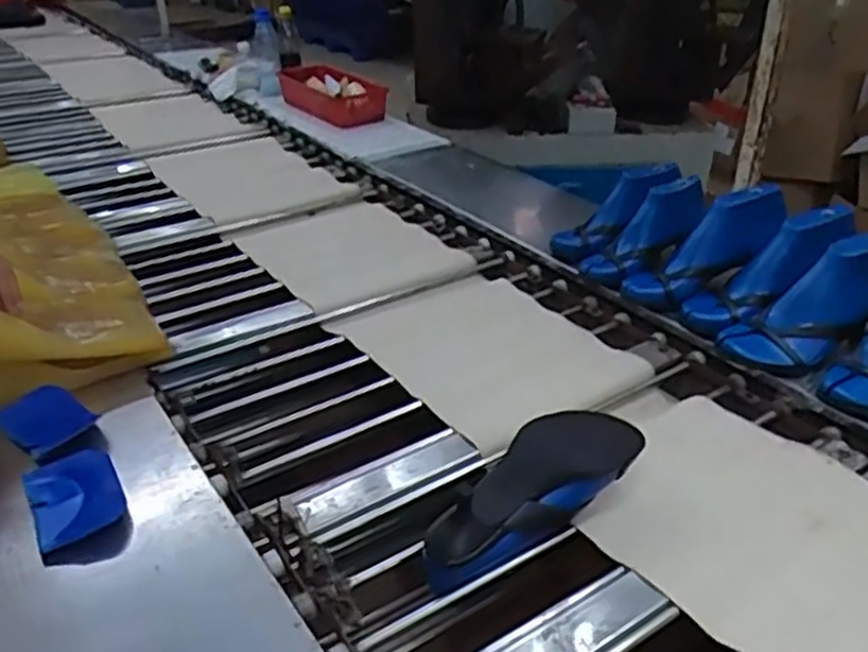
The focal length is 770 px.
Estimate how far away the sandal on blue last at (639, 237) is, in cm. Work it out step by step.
Endpoints: (699, 179), (600, 283)
Real span ~ 22.5 cm
Apparent span = sqrt((699 - 600)**2 + (283 - 179)**2) = 144 px
Depth = focal length * real span / apparent span = 770 * 22.5 / 144 = 120.3 cm
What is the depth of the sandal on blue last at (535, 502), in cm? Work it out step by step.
Endpoints: (432, 593), (618, 417)
Real span ~ 25.6 cm
Apparent span = sqrt((618 - 432)**2 + (593 - 417)**2) = 256 px
Depth = focal length * real span / apparent span = 770 * 25.6 / 256 = 77.0 cm
